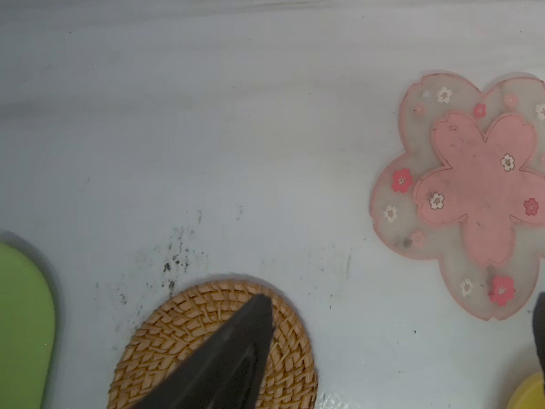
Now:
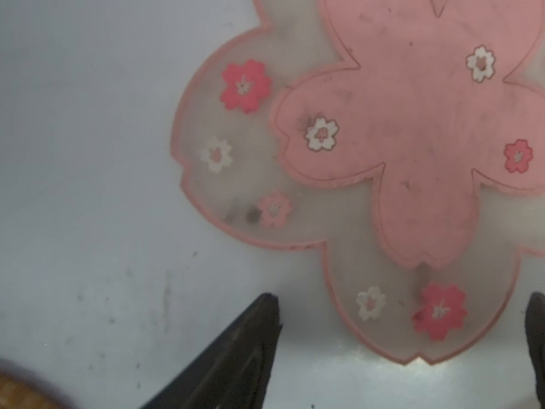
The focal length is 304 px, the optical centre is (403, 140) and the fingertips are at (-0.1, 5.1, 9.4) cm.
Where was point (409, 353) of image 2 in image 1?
[488, 314]
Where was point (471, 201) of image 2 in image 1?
[511, 230]
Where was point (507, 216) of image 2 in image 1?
[529, 238]
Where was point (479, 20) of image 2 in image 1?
[504, 142]
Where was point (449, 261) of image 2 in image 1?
[503, 263]
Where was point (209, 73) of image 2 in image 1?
[385, 175]
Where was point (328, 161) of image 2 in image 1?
[440, 214]
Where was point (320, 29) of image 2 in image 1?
[432, 152]
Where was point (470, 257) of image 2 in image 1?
[513, 260]
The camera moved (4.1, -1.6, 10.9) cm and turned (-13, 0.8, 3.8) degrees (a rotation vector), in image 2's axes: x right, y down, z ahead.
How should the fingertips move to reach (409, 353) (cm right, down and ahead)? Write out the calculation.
In image 1: (488, 314)
Lens distortion: small
Corrected for the turn = (488, 314) rotated by (13, -0.8, -3.8) degrees = (484, 226)
Disparity in y = 226 - 353 = -127 px
Pixels from centre = 226 - 140 = 86 px
Depth = (focal length * move down - pixels from centre * move ahead) / disparity = (304 * (-1.6) - 86 * 10.9) / (-127) = (-486.4 - 937.4) / (-127) = -1423.8 / (-127) = 11.2 cm
Right of the camera ~ 0.3 cm
Down from the camera ~ 7.4 cm
Offset = (right, down, depth) - fingertips = (0.3, 7.4, 11.2) - (-0.1, 5.1, 9.4) = (0.4, 2.3, 1.8) cm
Between the fingers? no
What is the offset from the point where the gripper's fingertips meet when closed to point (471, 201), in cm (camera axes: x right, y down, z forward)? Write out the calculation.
In image 1: (511, 230)
Lens distortion: small, but non-square pixels can throw off triangulation
Depth by eye ~ 10.3 cm
Right of the camera ~ 2.3 cm
Down from the camera ~ 1.9 cm
Offset = (right, down, depth) - fingertips = (2.3, 1.9, 10.3) - (-0.1, 5.1, 9.4) = (2.4, -3.2, 0.9) cm
Between the fingers? no
